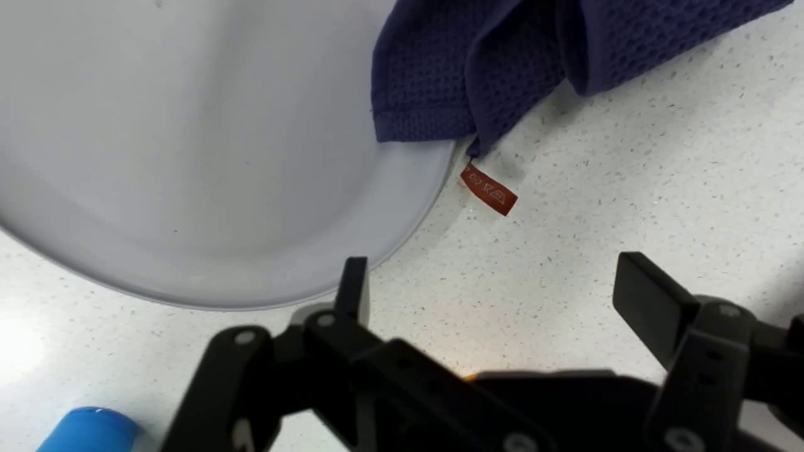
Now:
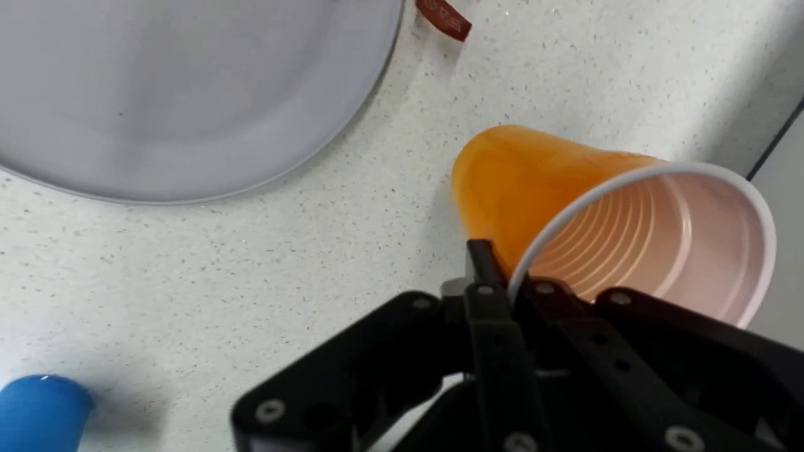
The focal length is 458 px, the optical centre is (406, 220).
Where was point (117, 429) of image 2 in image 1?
out of view
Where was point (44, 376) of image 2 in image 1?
[98, 409]
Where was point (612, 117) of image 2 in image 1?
[667, 268]
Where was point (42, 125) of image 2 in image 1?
[108, 235]
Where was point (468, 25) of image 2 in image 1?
[513, 198]
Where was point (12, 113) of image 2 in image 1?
[84, 225]
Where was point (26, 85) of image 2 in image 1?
[96, 203]
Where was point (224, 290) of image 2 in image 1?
hidden
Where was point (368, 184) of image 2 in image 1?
[399, 301]
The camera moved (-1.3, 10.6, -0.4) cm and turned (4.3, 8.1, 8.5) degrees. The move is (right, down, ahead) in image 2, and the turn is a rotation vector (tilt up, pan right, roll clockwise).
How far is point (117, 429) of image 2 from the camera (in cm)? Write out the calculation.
In image 1: out of view, so can't triangulate
Depth by eye ~ 36.4 cm
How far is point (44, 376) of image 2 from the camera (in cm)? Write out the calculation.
In image 1: (98, 409)
Lens distortion: small
Without the rotation = (98, 409) rotated by (-4.3, -8.1, -8.5) degrees = (18, 532)
Disparity in y = 532 - 376 = 156 px
Pixels from centre = 532 - 220 = 312 px
Depth = (focal length * move down - pixels from centre * move ahead) / disparity = (458 * 10.6 - 312 * (-0.4)) / 156 = (4854.8 - (-124.8)) / 156 = 4979.6 / 156 = 31.9 cm
